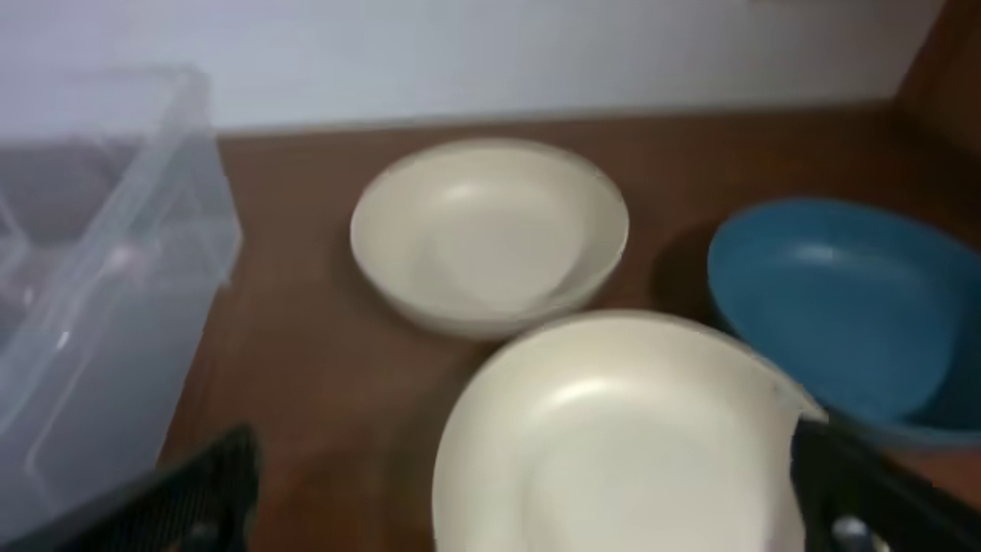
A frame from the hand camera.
Q1. Someone directly in front of the camera, looking back at it, wants to face the blue bowl seen at (876, 308). Should they turn right or left?
A1. left

Q2. The blue bowl seen at (876, 308) never gets reached by a sideways scan starting at the image centre if the scan goes which way, right or left?
A2. left

